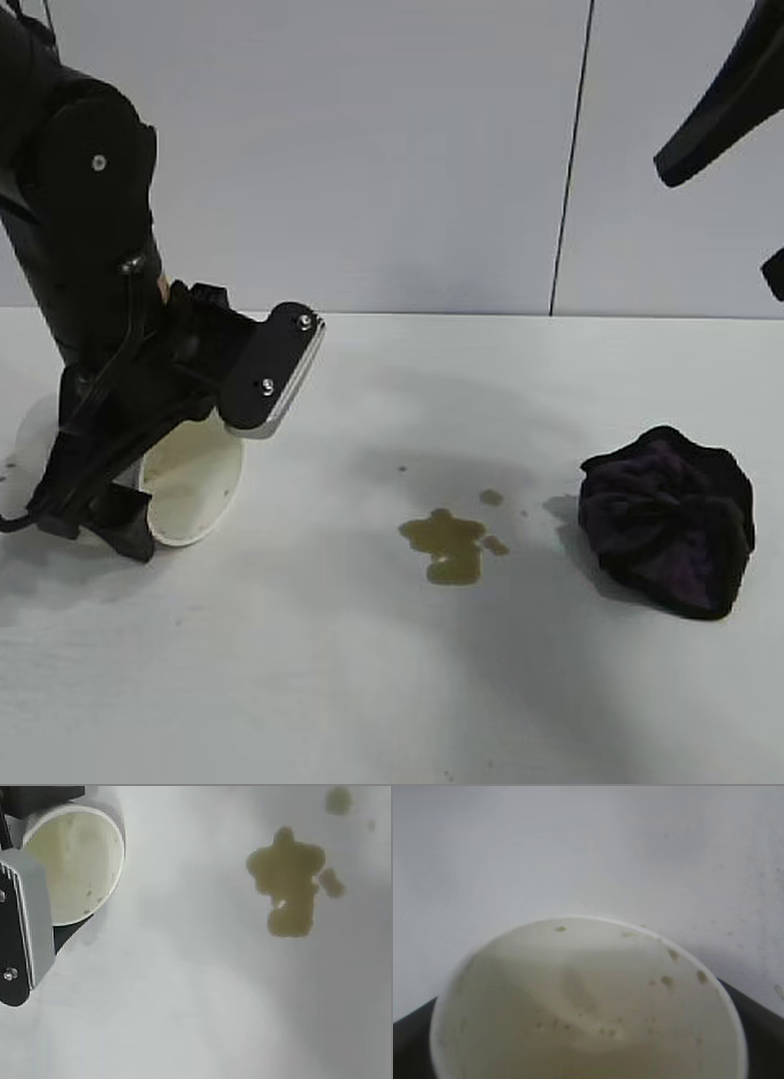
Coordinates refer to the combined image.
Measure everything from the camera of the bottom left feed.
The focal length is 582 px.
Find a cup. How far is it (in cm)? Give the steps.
Position in the image: (78, 856)
Edges: (62, 806), (97, 911)
Apparent size = √((97 − 62)² + (911 − 806)²) = 111 px
Real size ≈ 7.8 cm
Distance = focal length × real size ÷ apparent size = 582 × 7.8 ÷ 111 = 40.9 cm
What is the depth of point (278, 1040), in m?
0.358
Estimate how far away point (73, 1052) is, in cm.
49.5
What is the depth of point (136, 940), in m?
0.427
